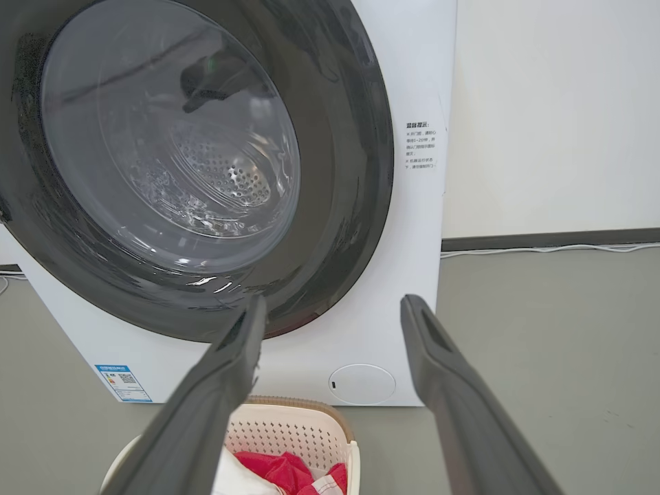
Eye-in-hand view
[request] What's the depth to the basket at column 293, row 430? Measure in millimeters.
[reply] 486 millimeters
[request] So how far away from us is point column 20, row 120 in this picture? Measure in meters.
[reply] 0.364 meters
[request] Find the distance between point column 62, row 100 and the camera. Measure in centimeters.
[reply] 36.8 centimeters
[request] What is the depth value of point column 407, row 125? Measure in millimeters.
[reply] 342 millimeters
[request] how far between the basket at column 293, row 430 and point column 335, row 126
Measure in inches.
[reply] 16.4 inches
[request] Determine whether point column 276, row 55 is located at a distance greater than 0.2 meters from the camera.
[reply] Yes
